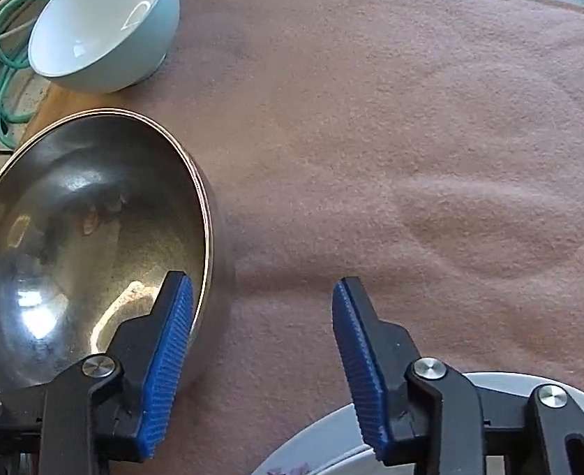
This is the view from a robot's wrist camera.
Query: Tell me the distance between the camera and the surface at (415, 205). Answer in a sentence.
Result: From the viewpoint of this photo, the surface at (415, 205) is 20.1 cm away.
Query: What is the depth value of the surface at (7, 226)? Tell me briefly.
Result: The depth of the surface at (7, 226) is 18.8 cm.
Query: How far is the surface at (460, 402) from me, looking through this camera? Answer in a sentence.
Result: The estimated depth of the surface at (460, 402) from the camera is 7.3 cm.
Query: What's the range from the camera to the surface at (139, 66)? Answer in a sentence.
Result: The camera sees the surface at (139, 66) at a depth of 22.9 cm.
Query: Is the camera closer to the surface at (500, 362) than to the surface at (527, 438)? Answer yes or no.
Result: no
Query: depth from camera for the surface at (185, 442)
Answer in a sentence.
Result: The estimated depth of the surface at (185, 442) from the camera is 20.0 cm.
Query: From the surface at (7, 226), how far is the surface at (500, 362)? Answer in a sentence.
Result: The distance of the surface at (7, 226) from the surface at (500, 362) is about 24.9 cm.
